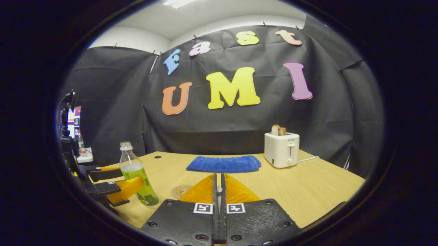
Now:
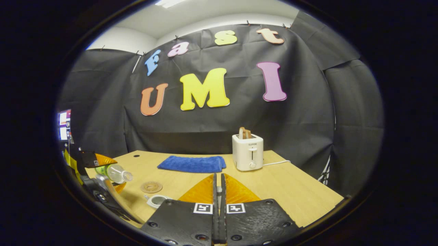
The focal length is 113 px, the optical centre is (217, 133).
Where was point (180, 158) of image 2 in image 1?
[210, 159]
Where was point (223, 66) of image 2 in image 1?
[250, 66]
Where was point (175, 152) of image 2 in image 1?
[202, 152]
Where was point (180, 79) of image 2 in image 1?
[207, 77]
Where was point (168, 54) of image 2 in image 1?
[189, 53]
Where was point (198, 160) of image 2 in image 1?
[231, 160]
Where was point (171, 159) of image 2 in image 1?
[200, 160]
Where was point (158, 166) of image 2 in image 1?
[187, 168]
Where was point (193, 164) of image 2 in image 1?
[227, 164]
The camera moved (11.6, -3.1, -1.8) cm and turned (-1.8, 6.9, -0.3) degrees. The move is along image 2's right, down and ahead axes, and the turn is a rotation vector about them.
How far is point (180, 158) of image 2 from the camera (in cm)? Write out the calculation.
Same point in image 1: (210, 159)
Lens distortion: too large to triangulate
Estimated depth ≈ 70.4 cm
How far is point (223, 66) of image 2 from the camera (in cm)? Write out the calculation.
Same point in image 1: (250, 66)
Lens distortion: too large to triangulate
Estimated depth ≈ 67.5 cm
